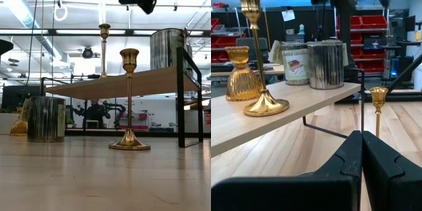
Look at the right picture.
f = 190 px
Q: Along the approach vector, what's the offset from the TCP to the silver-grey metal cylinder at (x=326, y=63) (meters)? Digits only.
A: 0.289
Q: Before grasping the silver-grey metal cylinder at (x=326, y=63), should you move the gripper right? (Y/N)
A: N
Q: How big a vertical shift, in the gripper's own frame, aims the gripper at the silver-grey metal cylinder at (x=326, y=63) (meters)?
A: up: 0.008
